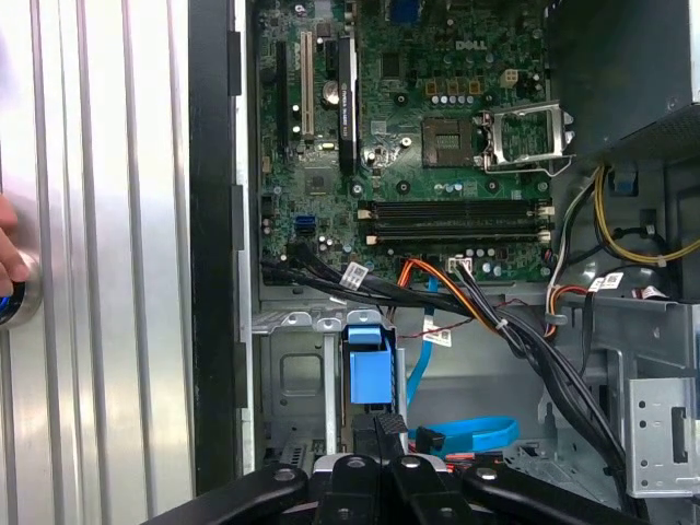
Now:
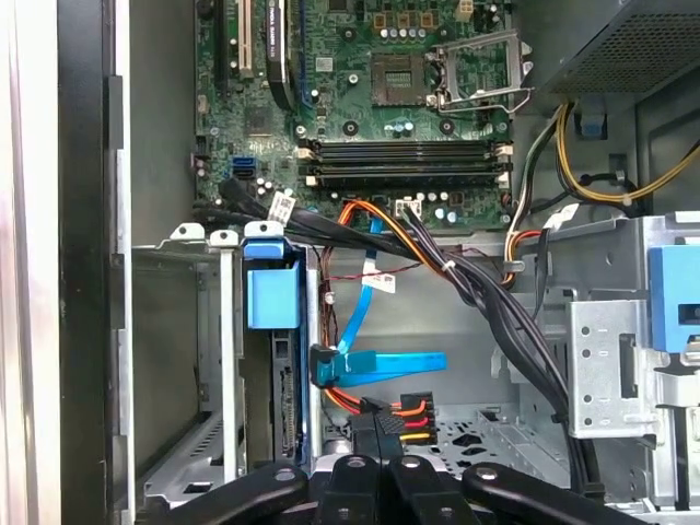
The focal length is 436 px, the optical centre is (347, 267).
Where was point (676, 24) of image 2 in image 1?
out of view
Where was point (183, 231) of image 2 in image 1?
[292, 319]
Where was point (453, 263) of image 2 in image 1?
[506, 321]
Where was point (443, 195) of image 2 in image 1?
[490, 251]
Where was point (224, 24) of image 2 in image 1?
[287, 90]
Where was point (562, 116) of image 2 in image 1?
[600, 178]
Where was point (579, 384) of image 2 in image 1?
[636, 451]
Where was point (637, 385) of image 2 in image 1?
[686, 452]
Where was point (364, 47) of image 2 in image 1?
[415, 111]
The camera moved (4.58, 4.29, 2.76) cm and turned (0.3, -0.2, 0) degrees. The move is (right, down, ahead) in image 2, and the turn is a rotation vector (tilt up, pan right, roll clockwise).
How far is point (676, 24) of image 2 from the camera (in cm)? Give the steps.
Match in image 1: out of view, so can't triangulate
Estimated depth ≈ 22.7 cm
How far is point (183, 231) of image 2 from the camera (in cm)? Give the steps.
Match in image 1: (292, 319)
Lens distortion: small
Corrected for the turn = (292, 319) rotated by (-0.3, 0.2, 0) degrees = (294, 321)
Disparity in x = 294 − 183 = 111 px
Pixels from centre = 294 − 347 = -53 px
Depth = (focal length × move right − pixels from centre × move ahead) ÷ disparity = (436 × 4.58 − (-53) × 2.76) ÷ 111 = (1996.88 − (-146.28)) ÷ 111 = 2143.16 ÷ 111 = 19.3 cm
